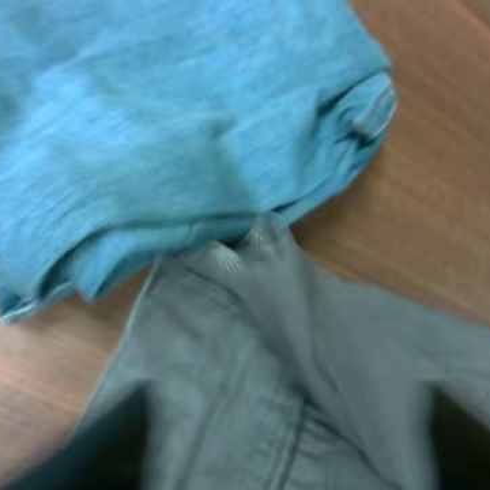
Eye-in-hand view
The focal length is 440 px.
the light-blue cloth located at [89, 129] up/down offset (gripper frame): up 38 mm
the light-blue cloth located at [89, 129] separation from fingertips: 135 mm
